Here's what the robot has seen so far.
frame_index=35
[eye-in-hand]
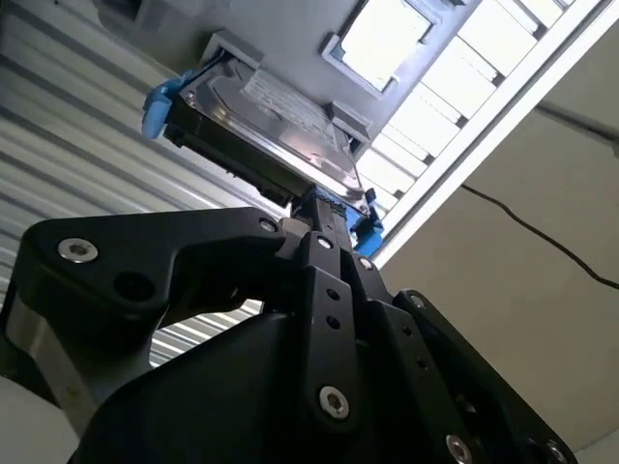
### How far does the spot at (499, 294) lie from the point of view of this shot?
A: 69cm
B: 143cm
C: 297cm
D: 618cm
B: 143cm

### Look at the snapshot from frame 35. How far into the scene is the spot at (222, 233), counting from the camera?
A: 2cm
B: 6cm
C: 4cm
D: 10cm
D: 10cm

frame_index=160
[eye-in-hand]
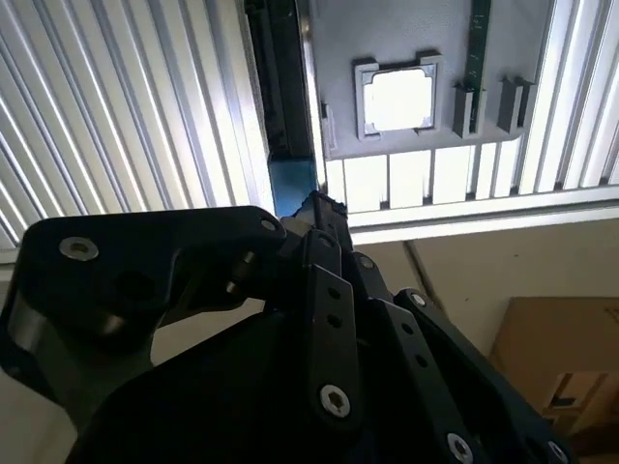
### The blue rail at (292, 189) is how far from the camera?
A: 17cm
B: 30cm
A: 17cm

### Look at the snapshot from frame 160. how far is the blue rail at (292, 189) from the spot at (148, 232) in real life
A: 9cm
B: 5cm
A: 9cm

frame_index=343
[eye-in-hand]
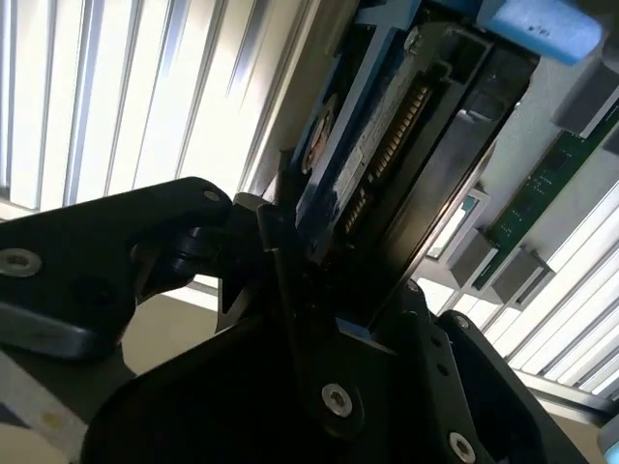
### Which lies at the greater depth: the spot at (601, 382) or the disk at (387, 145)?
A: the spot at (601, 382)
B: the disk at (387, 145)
A: the spot at (601, 382)

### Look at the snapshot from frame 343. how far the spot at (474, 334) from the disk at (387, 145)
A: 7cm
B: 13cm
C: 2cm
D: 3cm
A: 7cm

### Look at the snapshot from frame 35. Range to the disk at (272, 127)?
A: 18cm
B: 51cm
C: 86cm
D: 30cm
A: 18cm

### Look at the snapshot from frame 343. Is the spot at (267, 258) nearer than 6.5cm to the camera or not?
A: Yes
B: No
B: No

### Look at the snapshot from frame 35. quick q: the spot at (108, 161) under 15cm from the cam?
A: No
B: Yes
A: No

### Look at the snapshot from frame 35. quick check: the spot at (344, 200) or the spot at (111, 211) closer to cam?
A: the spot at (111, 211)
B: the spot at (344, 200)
B: the spot at (344, 200)

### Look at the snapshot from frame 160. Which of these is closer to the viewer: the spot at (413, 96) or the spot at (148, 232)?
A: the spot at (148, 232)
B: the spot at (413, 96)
A: the spot at (148, 232)

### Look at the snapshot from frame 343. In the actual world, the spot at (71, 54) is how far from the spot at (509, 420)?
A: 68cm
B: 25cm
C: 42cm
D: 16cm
B: 25cm

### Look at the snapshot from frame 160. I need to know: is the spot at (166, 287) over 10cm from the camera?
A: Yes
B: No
B: No

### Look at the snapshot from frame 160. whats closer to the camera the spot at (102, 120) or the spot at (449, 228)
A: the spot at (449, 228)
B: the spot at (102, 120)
B: the spot at (102, 120)

